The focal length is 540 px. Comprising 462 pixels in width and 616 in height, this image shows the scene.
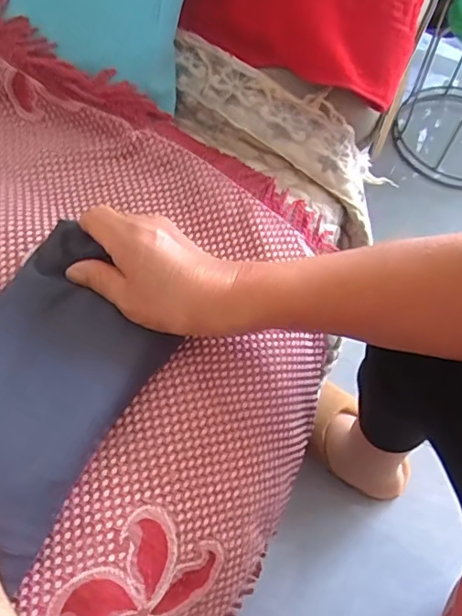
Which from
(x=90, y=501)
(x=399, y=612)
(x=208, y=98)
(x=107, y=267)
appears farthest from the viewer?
(x=399, y=612)

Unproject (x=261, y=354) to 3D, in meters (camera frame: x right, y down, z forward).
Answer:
(0.023, 0.037, 0.410)

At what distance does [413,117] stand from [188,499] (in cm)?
121.3

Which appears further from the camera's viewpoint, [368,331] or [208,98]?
[208,98]

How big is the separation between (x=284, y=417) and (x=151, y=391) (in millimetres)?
109

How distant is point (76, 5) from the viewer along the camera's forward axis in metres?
0.474

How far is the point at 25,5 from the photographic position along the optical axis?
1.593ft

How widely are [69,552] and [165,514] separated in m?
0.061

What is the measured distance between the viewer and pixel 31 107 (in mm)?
494

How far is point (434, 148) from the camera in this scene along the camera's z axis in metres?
1.417

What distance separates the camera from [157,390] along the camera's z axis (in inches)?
14.73

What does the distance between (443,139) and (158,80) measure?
107.7cm

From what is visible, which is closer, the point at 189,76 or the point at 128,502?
the point at 128,502

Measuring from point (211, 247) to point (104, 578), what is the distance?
26.5 cm

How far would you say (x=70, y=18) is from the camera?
0.483 meters

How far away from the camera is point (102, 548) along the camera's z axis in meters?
0.318

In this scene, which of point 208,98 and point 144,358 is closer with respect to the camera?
point 144,358

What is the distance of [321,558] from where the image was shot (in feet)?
2.376

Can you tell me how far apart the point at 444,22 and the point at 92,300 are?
924mm

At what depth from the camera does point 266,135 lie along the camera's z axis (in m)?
0.507

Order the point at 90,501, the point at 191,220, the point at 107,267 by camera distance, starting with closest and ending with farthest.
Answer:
the point at 90,501
the point at 107,267
the point at 191,220

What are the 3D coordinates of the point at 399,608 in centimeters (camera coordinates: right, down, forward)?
(23.5, 42.1, 71.4)

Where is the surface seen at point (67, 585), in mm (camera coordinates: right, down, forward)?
(-96, 164, 305)
